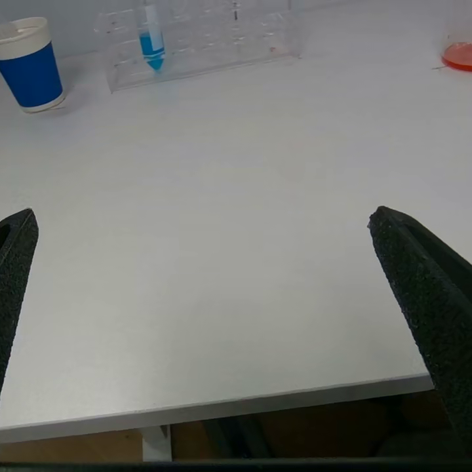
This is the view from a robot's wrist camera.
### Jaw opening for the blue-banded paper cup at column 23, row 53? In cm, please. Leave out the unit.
6.5

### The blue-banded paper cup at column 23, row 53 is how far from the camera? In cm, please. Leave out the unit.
47.7

